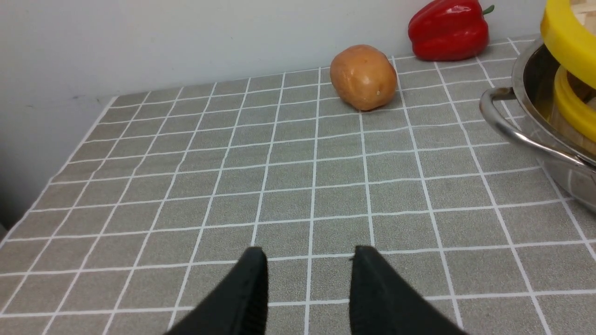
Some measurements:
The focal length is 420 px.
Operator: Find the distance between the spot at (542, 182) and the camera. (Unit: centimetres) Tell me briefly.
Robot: Seen from the camera, the spot at (542, 182) lies at a depth of 32.2 cm.
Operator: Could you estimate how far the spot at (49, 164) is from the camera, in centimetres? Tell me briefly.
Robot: In camera coordinates, the spot at (49, 164) has a depth of 64.7 cm.
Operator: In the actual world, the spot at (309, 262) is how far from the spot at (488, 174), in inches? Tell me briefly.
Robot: Taking depth into account, the spot at (309, 262) and the spot at (488, 174) are 6.4 in apart.
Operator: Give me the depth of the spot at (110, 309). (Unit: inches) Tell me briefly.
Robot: The estimated depth of the spot at (110, 309) from the camera is 11.6 in.
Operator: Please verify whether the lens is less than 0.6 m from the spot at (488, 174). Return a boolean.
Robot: true
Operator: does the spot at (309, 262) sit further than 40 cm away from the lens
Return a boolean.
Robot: false
